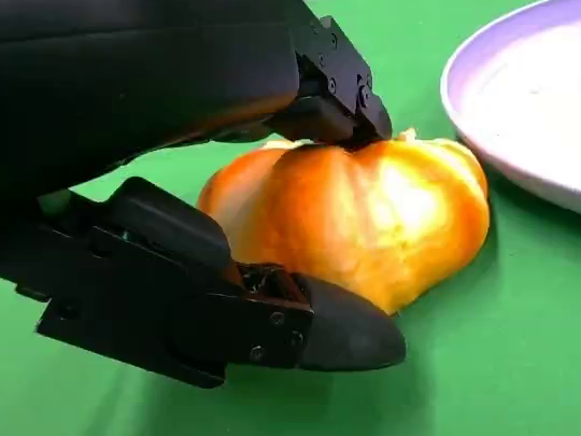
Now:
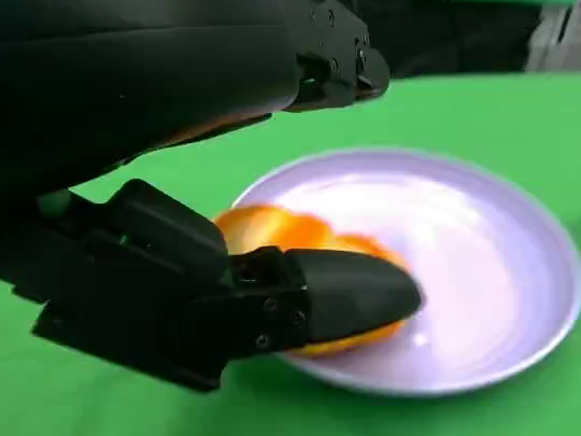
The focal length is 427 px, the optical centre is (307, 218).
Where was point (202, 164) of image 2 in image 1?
[401, 42]
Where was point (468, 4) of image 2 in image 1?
out of view
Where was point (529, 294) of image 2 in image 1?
out of view
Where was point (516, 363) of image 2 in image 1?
out of view
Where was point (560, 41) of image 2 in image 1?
out of view
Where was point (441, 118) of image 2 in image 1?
out of view
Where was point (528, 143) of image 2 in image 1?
out of view
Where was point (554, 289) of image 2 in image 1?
out of view
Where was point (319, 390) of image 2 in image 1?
out of view
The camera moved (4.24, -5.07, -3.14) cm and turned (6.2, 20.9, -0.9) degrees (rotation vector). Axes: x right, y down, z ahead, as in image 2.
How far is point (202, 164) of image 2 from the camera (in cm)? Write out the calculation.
Match in image 1: (401, 42)
Lens distortion: small
Without the rotation = (401, 42) rotated by (-6.2, -20.9, 0.9) degrees = (245, 96)
Disparity in y = 96 - 164 = -68 px
Pixels from centre = 96 - 218 = -122 px
Depth = (focal length * move down - pixels from centre * move ahead) / disparity = (427 * (-5.07) - (-122) * (-3.14)) / (-68) = (-2164.89 - 383.08) / (-68) = -2547.97 / (-68) = 37.5 cm
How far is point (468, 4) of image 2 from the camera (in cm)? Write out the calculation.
Match in image 1: out of view, so can't triangulate
Depth by eye ~ 80.7 cm
